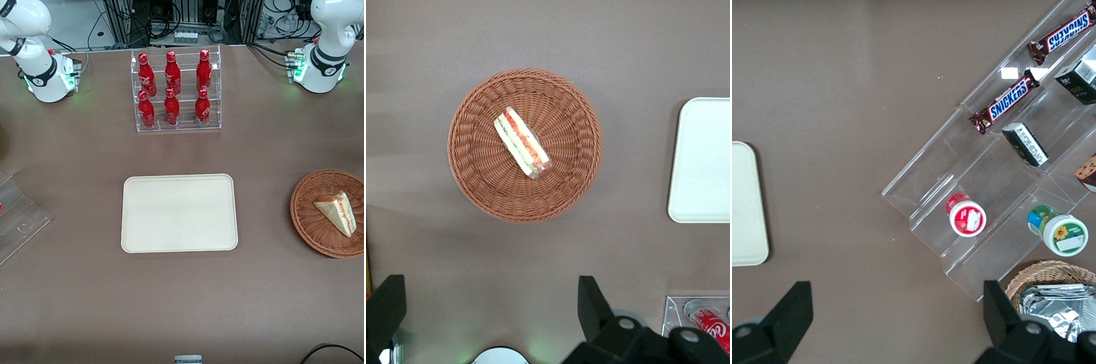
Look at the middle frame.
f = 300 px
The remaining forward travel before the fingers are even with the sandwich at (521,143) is 367 mm.
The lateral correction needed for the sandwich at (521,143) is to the right.
